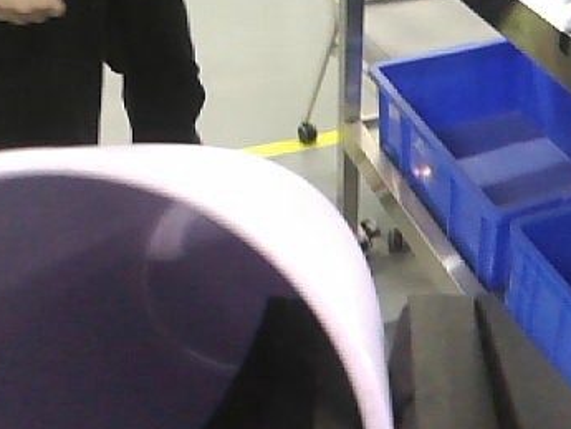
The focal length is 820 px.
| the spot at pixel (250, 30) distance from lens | 2.87 metres |
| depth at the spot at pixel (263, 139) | 2.30 metres |
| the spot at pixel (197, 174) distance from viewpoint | 0.11 metres |
